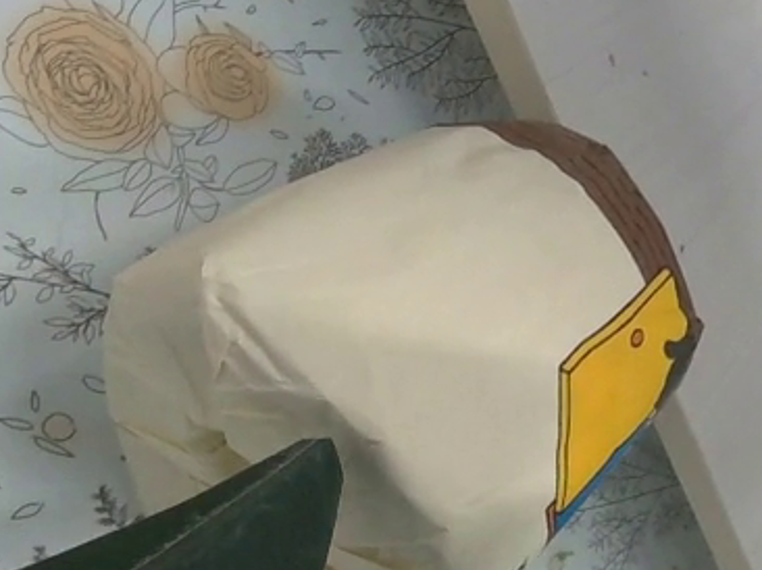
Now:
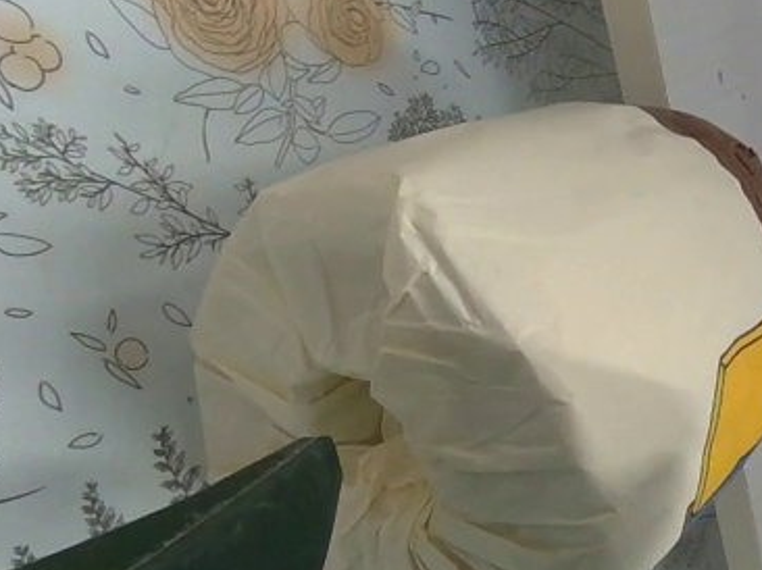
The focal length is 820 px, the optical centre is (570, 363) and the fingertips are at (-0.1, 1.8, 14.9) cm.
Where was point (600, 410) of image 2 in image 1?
[417, 441]
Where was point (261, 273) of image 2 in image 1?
[133, 348]
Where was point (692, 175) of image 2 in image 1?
[527, 190]
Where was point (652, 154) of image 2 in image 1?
[484, 177]
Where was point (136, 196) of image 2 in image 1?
[39, 285]
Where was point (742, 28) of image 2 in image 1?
[632, 5]
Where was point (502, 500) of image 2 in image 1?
[356, 528]
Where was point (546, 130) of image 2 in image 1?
[372, 174]
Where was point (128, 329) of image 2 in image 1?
[51, 406]
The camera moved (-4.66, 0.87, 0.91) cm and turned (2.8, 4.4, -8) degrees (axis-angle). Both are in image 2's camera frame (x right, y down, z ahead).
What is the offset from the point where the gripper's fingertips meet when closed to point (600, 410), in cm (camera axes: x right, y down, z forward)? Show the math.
Same point in image 1: (417, 441)
Lens distortion: small
Without the rotation = (417, 441) rotated by (-2.8, -4.4, 8) degrees = (337, 456)
Disparity in x = 337 - 600 = -263 px
Pixels from centre = 337 - 570 = -233 px
Depth = (focal length · move right - pixels from centre · move ahead) / disparity = (820 · (-4.66) - (-233) · 0.91) / (-263) = (-3821.2 - (-212.03)) / (-263) = -3609.17 / (-263) = 13.7 cm
Right of the camera = (x - centre x) · depth / focal length = (600 - 570) · 13.7 / 820 = 0.5 cm
Down from the camera = (y - centre y) · depth / focal length = (410 - 363) · 13.7 / 820 = 0.8 cm
From the fingertips = (right, down, depth) - fingertips = (0.5, 0.8, 13.7) - (-0.1, 1.8, 14.9) = (0.6, -1.0, -1.2) cm
Between the fingers? maybe
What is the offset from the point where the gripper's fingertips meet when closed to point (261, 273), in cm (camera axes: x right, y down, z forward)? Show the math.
Same point in image 1: (133, 348)
Lens distortion: small
Without the rotation = (133, 348) rotated by (-2.8, -4.4, 8) degrees = (53, 320)
Disparity in x = 53 - 261 = -208 px
Pixels from centre = 53 - 570 = -517 px
Depth = (focal length · move right - pixels from centre · move ahead) / disparity = (820 · (-4.66) - (-517) · 0.91) / (-208) = (-3821.2 - (-470.47)) / (-208) = -3350.73 / (-208) = 16.1 cm
Right of the camera = (x - centre x) · depth / focal length = (261 - 570) · 16.1 / 820 = -6.1 cm
Down from the camera = (y - centre y) · depth / focal length = (273 - 363) · 16.1 / 820 = -1.8 cm
From the fingertips = (right, down, depth) - fingertips = (-6.1, -1.8, 16.1) - (-0.1, 1.8, 14.9) = (-6.0, -3.6, 1.2) cm
Between the fingers? no
